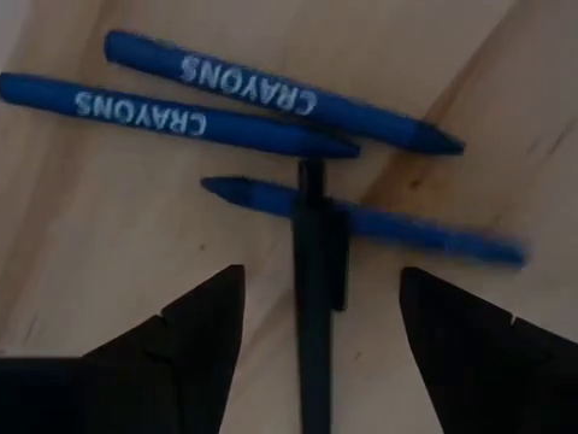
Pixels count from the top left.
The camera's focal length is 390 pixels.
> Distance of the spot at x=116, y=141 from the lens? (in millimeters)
About 103 mm from the camera.
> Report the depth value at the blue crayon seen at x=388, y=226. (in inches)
4 in, roughly.
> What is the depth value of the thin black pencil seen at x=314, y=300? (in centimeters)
Roughly 11 cm.
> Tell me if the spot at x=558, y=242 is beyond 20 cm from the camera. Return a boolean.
false
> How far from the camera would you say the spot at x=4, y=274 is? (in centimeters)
The depth is 12 cm.
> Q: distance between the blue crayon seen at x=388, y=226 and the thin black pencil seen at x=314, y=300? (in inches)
1 in
